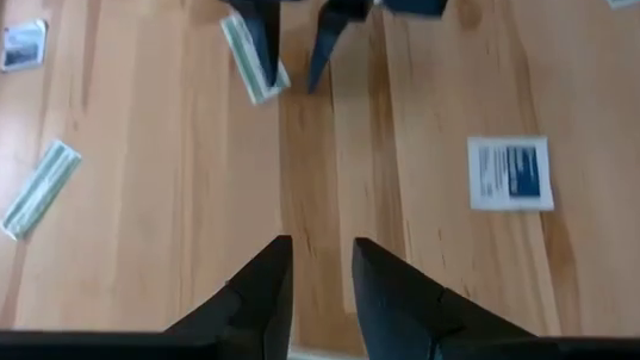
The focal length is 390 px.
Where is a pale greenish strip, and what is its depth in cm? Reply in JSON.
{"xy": [61, 159], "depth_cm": 34.5}
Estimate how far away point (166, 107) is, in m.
0.337
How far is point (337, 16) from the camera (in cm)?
24.7
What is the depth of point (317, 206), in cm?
28.7
